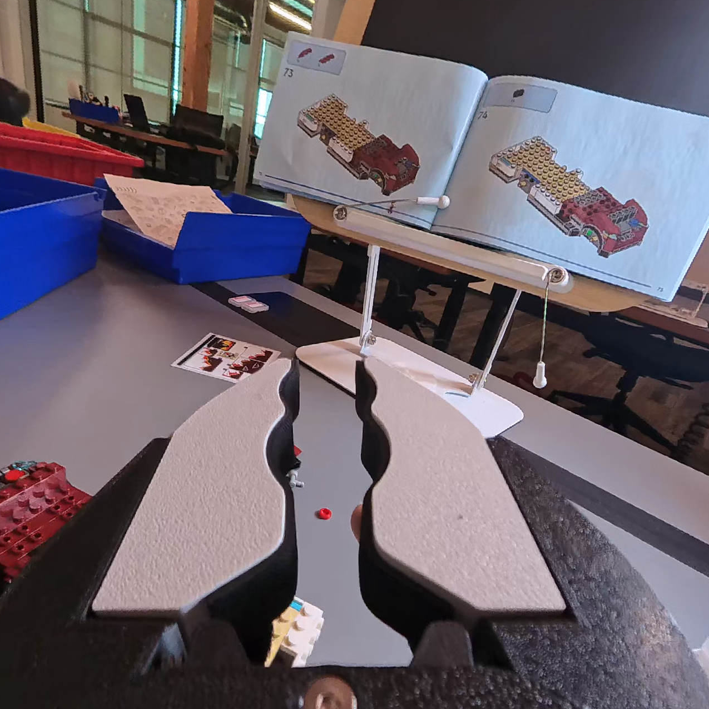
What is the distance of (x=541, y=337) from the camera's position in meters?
3.888

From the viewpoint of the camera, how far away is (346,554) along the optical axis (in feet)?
0.833

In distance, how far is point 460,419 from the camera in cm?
10.1

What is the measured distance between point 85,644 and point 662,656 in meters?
0.075

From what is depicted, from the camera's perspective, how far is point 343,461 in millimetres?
338

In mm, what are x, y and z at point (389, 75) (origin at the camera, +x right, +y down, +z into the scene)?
(28, -233, 405)

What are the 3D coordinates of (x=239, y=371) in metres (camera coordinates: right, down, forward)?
(-0.113, 0.019, 0.432)

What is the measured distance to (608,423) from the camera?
221.7 cm

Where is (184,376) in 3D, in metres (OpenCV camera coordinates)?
(-0.156, 0.022, 0.400)

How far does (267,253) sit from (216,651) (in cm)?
74.0

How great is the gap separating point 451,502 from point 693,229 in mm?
364

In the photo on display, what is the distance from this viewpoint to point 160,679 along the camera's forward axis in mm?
47

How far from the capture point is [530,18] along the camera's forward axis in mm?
386

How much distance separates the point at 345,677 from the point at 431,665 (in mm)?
12

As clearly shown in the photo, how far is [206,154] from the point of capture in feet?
11.496

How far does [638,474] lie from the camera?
433mm
